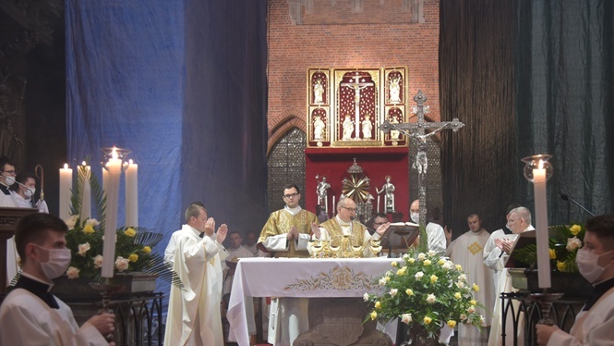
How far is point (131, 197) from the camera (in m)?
3.86
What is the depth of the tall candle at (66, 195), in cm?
389.6
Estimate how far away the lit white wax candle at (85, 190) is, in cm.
392.4
